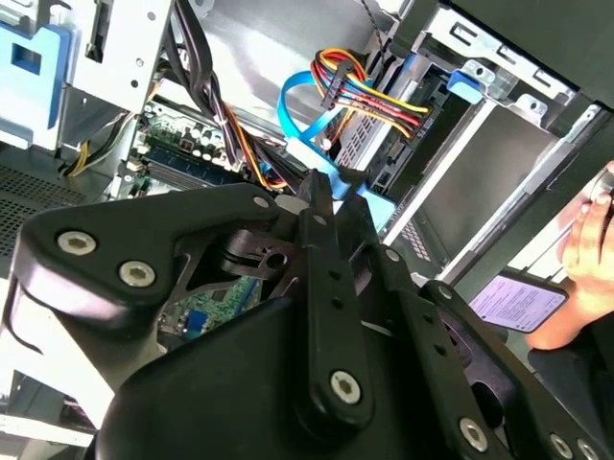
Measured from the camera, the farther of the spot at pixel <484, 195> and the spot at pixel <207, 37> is the spot at pixel <207, 37>.
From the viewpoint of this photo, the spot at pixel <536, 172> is 7.9 inches away.
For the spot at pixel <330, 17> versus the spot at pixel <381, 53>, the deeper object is the spot at pixel <330, 17>.
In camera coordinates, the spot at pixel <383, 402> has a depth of 3.0 inches.
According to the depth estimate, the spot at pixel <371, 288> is 4.5 inches from the camera.
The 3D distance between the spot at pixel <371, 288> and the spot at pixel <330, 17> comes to 10.4 inches.
